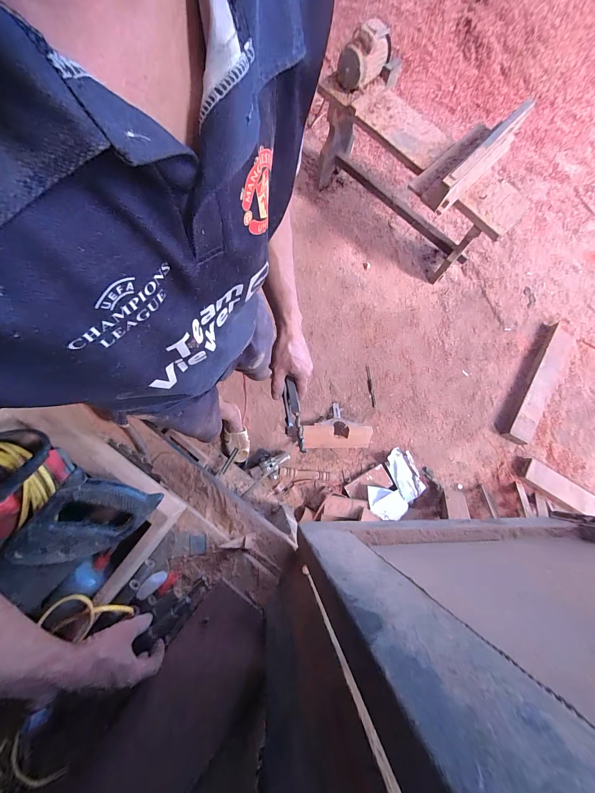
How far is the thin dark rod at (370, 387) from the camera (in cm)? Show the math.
Edges: (366, 366), (375, 408)
Real span ≈ 21.1 cm
Span in the image = √((375 − 366)² + (408 − 366)²) = 43 px
Focal length ≈ 290 px
Distance = focal length × real span ÷ span in the image = 290 × 21.1 ÷ 43 = 142.3 cm
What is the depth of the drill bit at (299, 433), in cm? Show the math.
Edges: (297, 412), (303, 454)
Real span ≈ 7.8 cm
Span in the image = √((303 − 297)² + (454 − 412)²) = 42 px
Distance = focal length × real span ÷ span in the image = 290 × 7.8 ÷ 42 = 53.9 cm
